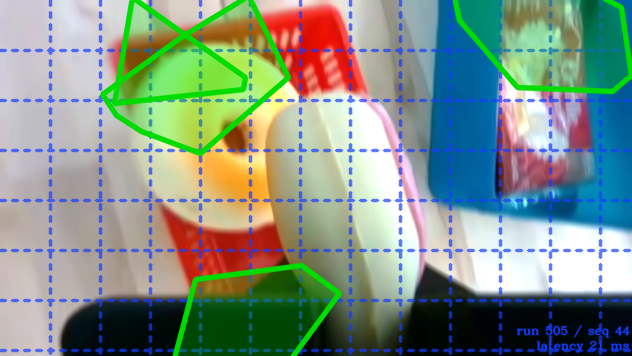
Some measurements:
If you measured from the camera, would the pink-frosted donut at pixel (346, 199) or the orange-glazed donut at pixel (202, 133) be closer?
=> pink-frosted donut
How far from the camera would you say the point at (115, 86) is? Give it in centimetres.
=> 20.3
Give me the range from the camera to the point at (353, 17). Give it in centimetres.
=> 26.1
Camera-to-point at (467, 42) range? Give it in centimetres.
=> 21.8
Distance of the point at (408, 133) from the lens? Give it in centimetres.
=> 26.9
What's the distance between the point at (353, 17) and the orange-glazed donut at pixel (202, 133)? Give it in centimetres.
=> 18.7
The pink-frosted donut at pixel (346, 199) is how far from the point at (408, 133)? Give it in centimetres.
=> 22.2
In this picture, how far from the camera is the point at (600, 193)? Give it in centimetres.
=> 28.3
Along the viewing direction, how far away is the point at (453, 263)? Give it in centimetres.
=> 26.1
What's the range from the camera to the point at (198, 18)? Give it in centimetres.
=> 22.2
